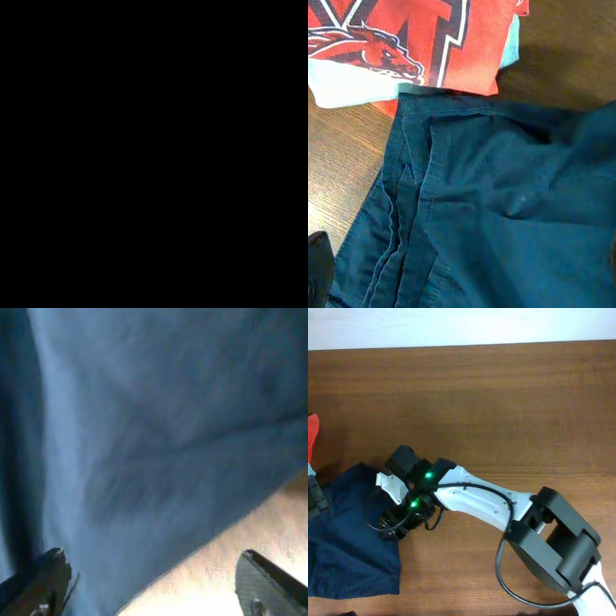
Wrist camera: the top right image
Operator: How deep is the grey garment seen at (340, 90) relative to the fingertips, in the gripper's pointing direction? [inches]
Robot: 6.1 in
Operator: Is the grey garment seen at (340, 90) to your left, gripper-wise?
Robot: yes
